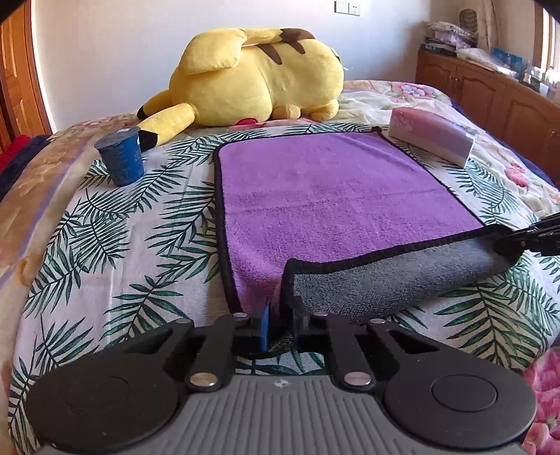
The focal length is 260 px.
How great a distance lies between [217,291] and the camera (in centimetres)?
17.5

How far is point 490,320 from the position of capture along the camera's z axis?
0.149 meters

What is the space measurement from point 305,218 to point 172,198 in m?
0.147

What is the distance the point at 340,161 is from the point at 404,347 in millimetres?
274

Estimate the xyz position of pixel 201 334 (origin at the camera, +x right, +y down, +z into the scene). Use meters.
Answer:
(-0.029, 0.033, 0.086)

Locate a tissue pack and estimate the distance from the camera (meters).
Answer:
(432, 135), 0.347 meters

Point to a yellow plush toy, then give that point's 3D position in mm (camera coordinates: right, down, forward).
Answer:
(252, 77), at (-58, -316, 425)

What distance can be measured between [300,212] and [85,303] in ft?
0.678

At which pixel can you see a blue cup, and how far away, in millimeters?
(121, 158), 264 millimeters

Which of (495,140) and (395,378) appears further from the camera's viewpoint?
(495,140)

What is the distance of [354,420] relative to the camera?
4.5 centimetres

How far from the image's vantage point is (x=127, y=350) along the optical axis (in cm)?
6.7

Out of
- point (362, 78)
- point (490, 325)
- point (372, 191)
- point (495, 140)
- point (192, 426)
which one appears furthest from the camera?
point (362, 78)

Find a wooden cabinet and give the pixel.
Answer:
[490, 91]

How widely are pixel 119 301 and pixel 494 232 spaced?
13.23 inches

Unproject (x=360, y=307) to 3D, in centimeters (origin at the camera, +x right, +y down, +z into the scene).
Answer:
(4.7, 4.0, 15.1)

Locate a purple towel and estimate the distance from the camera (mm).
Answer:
(333, 189), 265 mm

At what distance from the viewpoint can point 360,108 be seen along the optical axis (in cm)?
58.1

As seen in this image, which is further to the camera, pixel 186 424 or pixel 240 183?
pixel 240 183

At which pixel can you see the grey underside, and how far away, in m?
(403, 277), 0.170 m

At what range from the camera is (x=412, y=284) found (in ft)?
0.541

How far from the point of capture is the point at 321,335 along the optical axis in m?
0.094

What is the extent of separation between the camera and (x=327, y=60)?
0.440 meters
